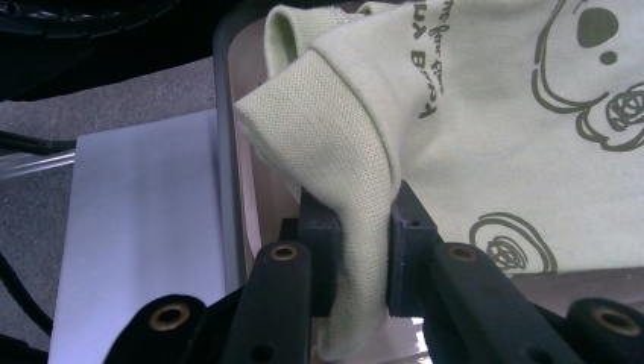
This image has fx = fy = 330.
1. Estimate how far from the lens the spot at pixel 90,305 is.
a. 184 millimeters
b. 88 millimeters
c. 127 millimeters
a.
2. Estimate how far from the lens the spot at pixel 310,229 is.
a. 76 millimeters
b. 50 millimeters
a.
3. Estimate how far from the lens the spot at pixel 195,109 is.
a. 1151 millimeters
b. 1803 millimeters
a.
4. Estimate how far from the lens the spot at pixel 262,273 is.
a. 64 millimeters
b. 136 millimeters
a.
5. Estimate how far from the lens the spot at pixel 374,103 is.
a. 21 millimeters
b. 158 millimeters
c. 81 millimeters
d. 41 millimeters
c.
